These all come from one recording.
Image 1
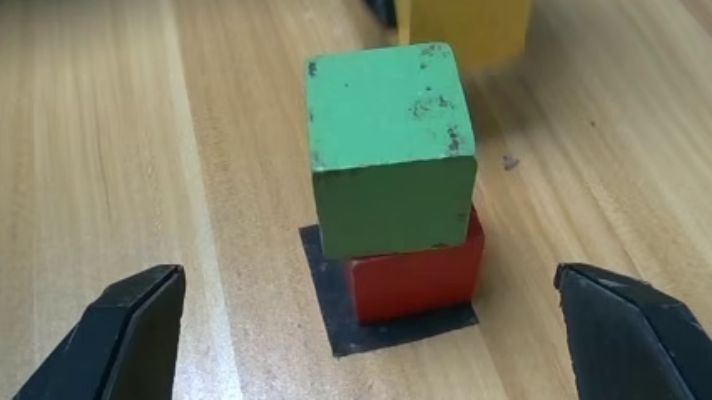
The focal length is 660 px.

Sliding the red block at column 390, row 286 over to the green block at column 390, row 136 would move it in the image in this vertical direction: up.
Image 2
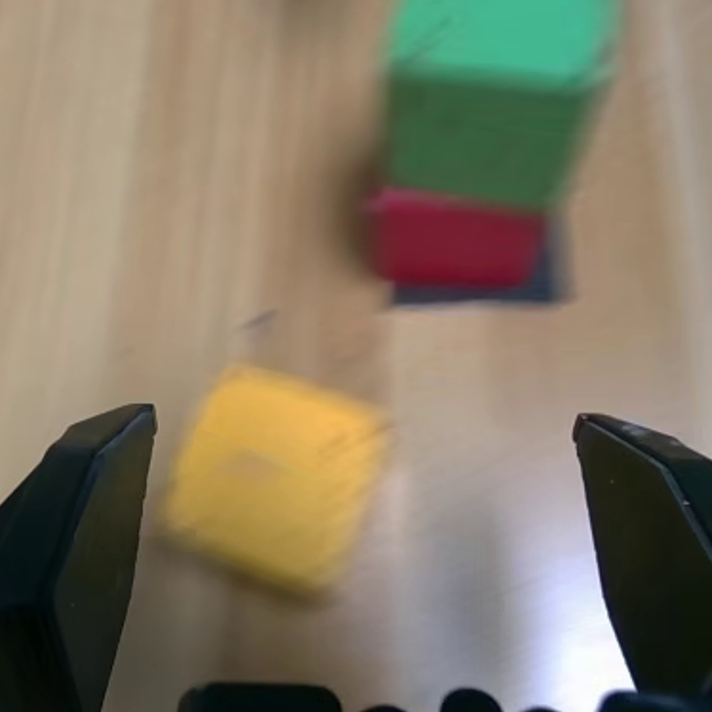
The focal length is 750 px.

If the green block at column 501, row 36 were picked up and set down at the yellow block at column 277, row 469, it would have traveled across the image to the left.
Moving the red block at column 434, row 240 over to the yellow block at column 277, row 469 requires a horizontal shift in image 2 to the left.
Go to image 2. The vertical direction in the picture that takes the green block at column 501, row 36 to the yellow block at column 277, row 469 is down.
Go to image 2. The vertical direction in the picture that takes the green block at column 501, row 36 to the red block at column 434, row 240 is down.
